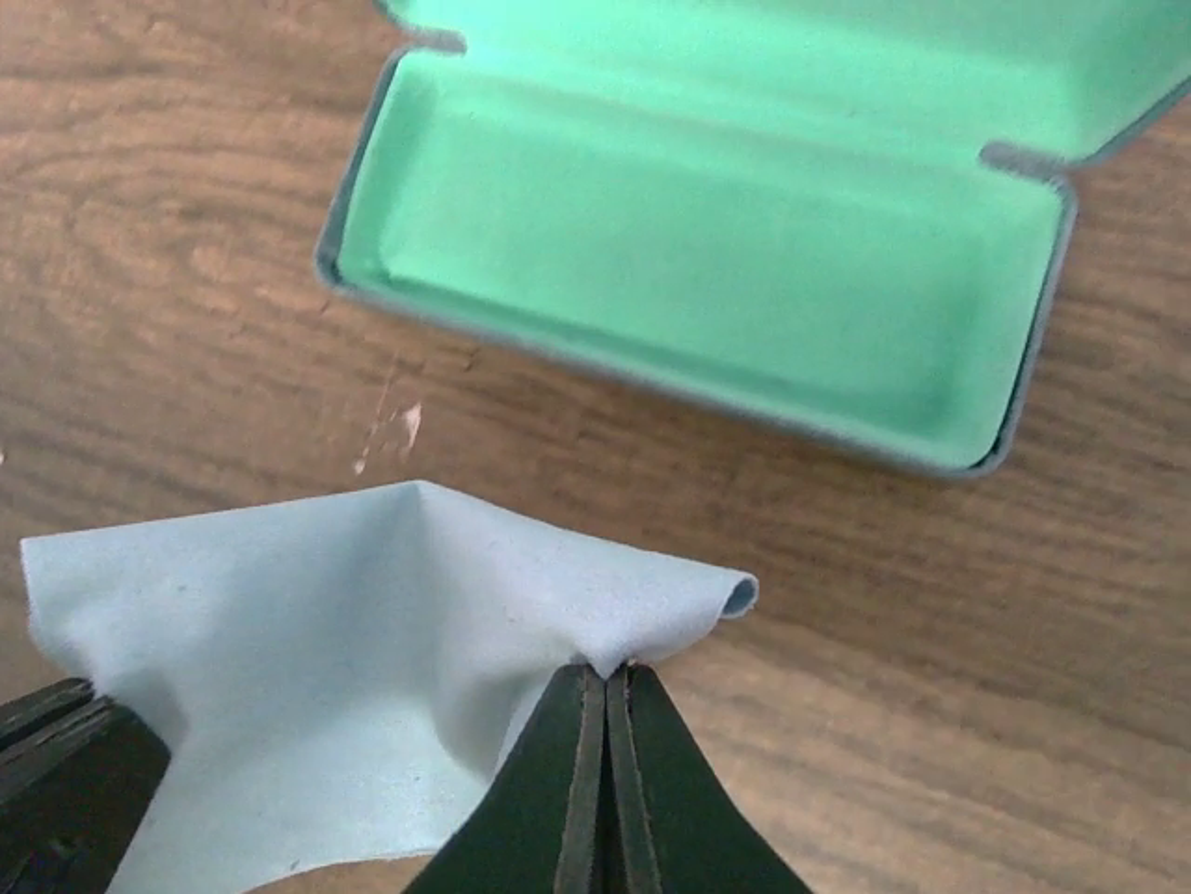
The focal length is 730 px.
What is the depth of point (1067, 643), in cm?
15.2
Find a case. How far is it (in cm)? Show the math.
Pixel: (791, 213)
Opposite edges: (322, 237), (1067, 237)
Size in the image = 1067 - 322 = 745 px
Actual size ≈ 16.7 cm
Depth = focal length * actual size / size in the image = 730 * 16.7 / 745 = 16.4 cm
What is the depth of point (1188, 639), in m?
0.148
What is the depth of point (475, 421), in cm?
18.3
